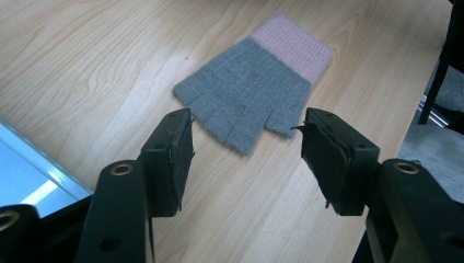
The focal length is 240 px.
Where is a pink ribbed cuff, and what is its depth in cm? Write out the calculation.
Position in the image: (280, 36)
Opposite edges: (263, 24), (324, 68)
Size in the image = √((324 - 263)² + (68 - 24)²) = 75 px
Actual size ≈ 8.6 cm
Distance from the camera = focal length · actual size / size in the image = 240 · 8.6 / 75 = 27.5 cm
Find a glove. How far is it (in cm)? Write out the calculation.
Position in the image: (244, 94)
Opposite edges: (234, 46), (291, 126)
Size in the image = √((291 - 234)² + (126 - 46)²) = 98 px
Actual size ≈ 10.4 cm
Distance from the camera = focal length · actual size / size in the image = 240 · 10.4 / 98 = 25.5 cm
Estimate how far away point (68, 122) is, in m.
0.20
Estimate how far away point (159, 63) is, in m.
0.23
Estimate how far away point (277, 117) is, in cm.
23.5
